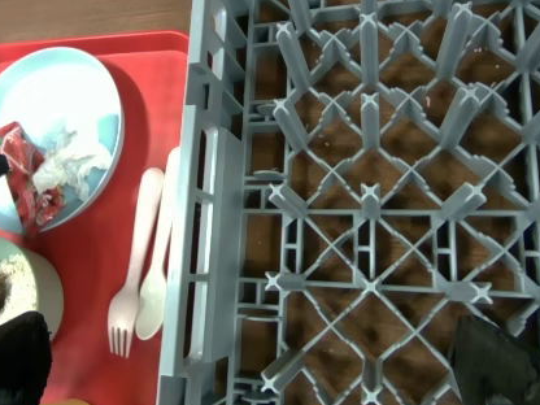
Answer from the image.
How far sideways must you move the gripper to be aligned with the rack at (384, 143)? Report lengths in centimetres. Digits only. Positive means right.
9.9
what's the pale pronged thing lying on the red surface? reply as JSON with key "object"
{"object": "fork"}
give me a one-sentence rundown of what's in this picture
A grey plastic dish rack with rows of pegs sits on a brown surface next to a red tray holding a light blue plate with crumpled wrappers, a fork, a spoon and a round container.
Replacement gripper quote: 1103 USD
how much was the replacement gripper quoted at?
1103 USD
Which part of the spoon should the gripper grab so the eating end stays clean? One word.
handle
